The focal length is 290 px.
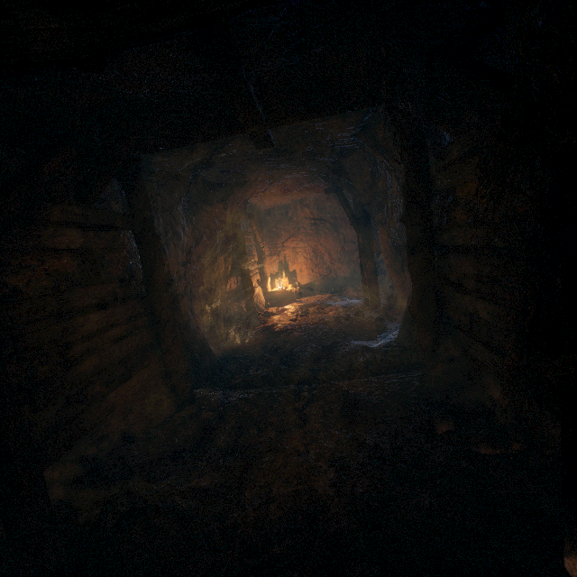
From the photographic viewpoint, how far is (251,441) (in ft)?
12.9

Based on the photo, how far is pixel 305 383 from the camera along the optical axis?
548 cm

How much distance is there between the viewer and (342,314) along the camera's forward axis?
32.1 ft

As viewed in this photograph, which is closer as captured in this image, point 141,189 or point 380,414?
point 380,414

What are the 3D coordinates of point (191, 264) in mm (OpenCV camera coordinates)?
(-2438, -601, 7258)

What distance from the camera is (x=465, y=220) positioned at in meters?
3.61

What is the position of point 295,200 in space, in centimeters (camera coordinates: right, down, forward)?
(32, -415, 1363)

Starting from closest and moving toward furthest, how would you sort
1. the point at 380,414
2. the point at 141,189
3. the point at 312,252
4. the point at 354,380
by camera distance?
the point at 380,414 < the point at 141,189 < the point at 354,380 < the point at 312,252

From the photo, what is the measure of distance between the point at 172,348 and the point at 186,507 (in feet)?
7.71

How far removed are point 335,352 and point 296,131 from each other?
4.56 meters

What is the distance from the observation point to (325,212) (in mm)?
13969

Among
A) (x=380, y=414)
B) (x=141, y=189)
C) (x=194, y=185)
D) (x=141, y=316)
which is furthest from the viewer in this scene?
(x=194, y=185)

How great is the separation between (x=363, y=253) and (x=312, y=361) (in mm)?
4619

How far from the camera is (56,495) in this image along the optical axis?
10.8 ft

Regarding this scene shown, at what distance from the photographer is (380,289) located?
1250 centimetres

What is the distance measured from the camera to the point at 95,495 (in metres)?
3.33

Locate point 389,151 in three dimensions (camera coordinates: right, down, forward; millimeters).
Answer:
(1975, -2683, 5668)

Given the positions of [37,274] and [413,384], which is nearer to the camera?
[37,274]

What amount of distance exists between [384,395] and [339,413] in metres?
0.79

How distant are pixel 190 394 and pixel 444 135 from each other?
227 inches

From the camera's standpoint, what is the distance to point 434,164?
15.5ft

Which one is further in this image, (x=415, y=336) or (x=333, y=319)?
(x=333, y=319)

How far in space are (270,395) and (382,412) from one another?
6.25 feet
